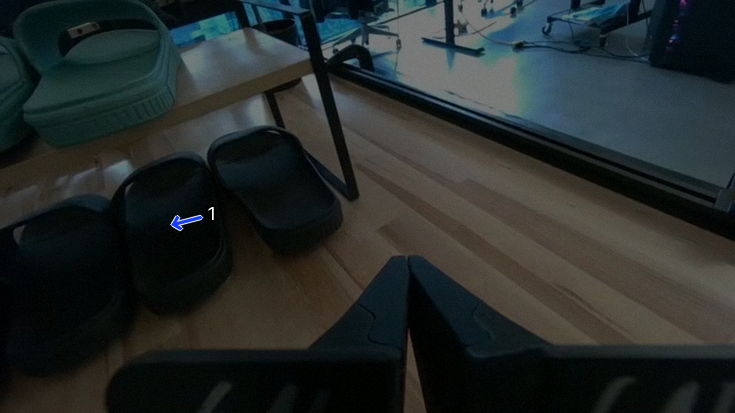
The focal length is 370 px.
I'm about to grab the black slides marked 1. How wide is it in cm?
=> ~8.7 centimeters
